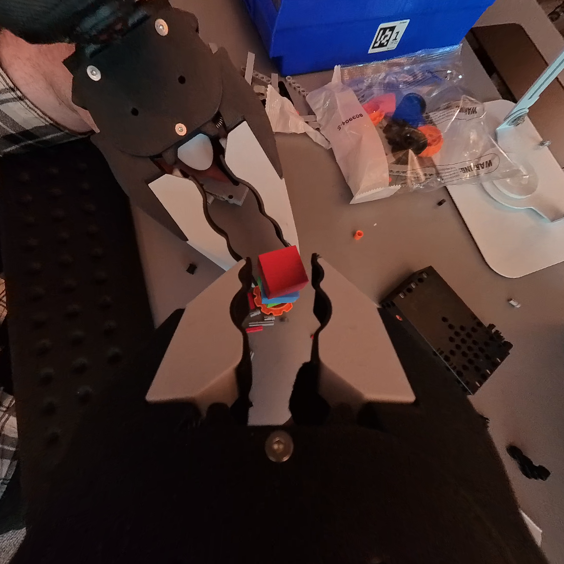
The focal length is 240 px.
distance camera the red cube at [282, 271]
A rough figure will do.
Answer: 144 mm.
Let me check the distance from the red cube at [282, 271] to point [227, 138]. A rough figure will do.
Answer: 89 mm.
Quick one: depth of point [521, 398]? A rough figure will do.
Answer: 233 mm.
I want the depth gap: how far behind point [227, 138] is point [491, 204]? A rough figure will do.
Answer: 135 mm.
I'm trying to figure out if point [201, 27] or point [10, 196] is closer to the camera. Which?
Answer: Point [10, 196].
